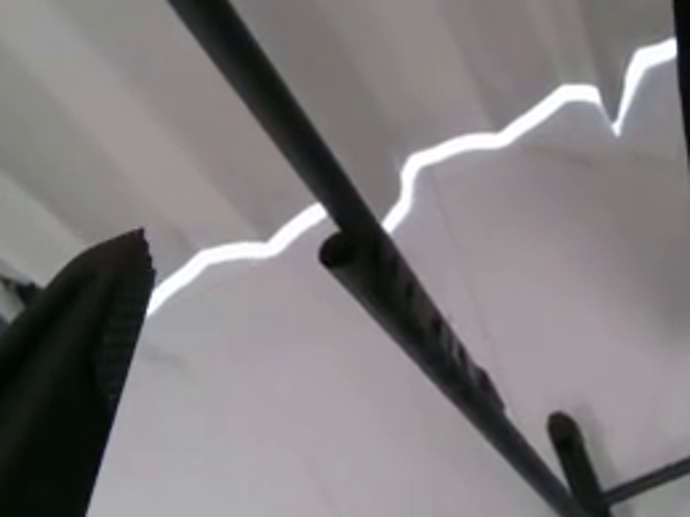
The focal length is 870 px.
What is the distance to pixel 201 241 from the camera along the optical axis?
5.185 feet

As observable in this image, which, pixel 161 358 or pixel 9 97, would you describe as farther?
pixel 161 358

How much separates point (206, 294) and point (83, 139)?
1.141ft

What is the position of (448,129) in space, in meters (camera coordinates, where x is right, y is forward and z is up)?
(0.180, 1.465, 0.218)

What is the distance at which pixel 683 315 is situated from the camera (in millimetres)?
1160

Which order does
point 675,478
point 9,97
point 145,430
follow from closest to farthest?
point 675,478, point 9,97, point 145,430

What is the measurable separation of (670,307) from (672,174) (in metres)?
0.224

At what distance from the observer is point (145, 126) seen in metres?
1.339

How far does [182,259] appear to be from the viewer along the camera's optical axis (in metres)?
1.591

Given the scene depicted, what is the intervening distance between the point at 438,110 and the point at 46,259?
695 mm

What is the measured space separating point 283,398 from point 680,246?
645mm

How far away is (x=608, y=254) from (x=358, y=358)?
0.414m

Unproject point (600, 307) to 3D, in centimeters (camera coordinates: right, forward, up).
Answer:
(37.1, 122.1, -7.1)

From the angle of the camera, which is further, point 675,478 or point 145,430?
point 145,430

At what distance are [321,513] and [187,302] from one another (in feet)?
1.608

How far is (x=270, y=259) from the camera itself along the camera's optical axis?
1534 mm

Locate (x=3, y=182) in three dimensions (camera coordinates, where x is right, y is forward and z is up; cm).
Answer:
(-50.7, 134.0, 11.3)

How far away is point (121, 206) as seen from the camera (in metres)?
1.481

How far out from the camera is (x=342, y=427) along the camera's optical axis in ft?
4.273

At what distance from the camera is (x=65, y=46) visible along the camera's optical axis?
1206 millimetres

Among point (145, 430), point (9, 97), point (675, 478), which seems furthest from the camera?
point (145, 430)

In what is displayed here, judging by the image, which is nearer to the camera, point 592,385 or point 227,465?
point 592,385

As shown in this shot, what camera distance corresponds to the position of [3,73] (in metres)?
1.240
